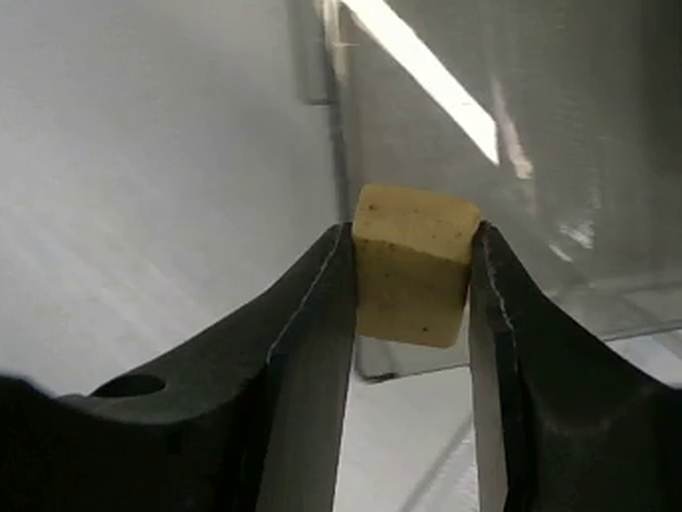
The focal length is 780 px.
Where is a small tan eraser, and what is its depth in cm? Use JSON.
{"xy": [413, 235], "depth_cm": 14.0}
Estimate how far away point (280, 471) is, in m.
0.08
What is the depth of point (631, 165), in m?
0.30
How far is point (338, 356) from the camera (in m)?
0.12
